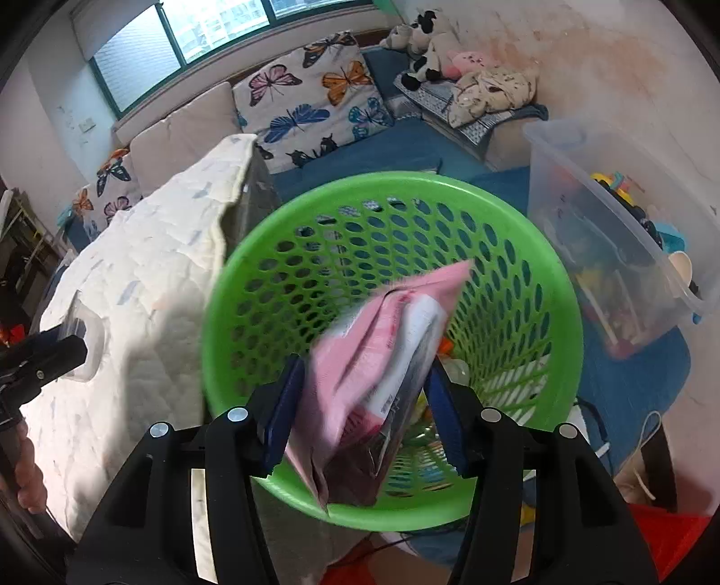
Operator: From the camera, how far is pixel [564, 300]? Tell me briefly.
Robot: The camera is separated from pixel [564, 300] by 0.149 metres.
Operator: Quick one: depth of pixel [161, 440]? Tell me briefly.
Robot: The range from the camera to pixel [161, 440] is 0.055 metres.
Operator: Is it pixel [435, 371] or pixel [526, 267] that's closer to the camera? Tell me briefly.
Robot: Between pixel [435, 371] and pixel [526, 267], the one that comes first in depth is pixel [435, 371].
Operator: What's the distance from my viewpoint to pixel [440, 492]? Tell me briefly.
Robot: Pixel [440, 492] lies at roughly 0.118 metres from the camera.
